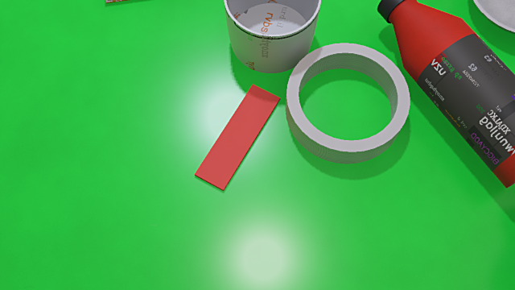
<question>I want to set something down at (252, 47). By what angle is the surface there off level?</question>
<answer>88°</answer>
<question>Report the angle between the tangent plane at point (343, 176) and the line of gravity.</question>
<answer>90°</answer>
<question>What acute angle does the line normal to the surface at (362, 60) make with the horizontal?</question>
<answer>0°</answer>
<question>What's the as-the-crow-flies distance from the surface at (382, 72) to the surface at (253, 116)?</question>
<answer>0.11 meters</answer>
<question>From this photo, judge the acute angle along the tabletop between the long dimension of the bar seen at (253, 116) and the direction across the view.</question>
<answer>61°</answer>
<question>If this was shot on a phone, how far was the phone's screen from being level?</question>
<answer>23°</answer>
